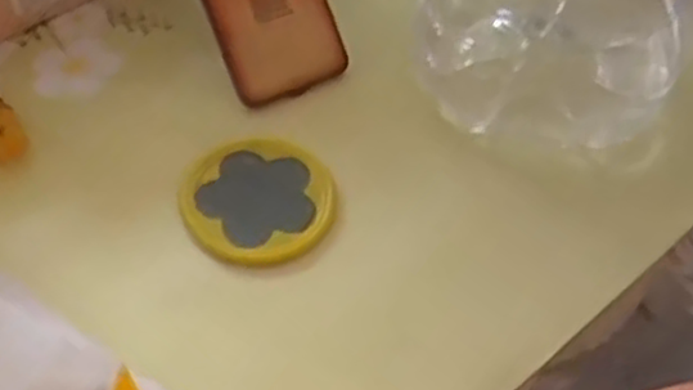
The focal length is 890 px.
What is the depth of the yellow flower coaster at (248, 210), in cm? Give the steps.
Edges: (178, 202), (337, 202)
Actual span ≈ 8.9 cm
Apparent span = 337 - 178 = 159 px
Distance = focal length · actual span / apparent span = 890 · 8.9 / 159 = 49.8 cm
